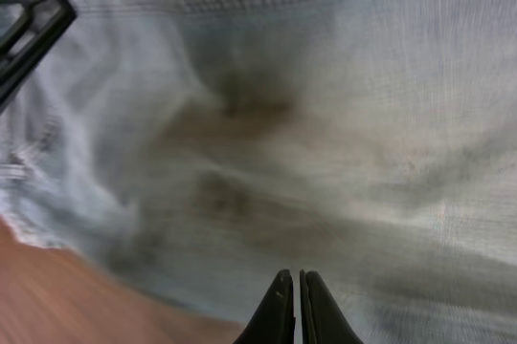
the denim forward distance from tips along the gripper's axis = 69 millimetres
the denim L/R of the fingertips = right
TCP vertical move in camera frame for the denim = up
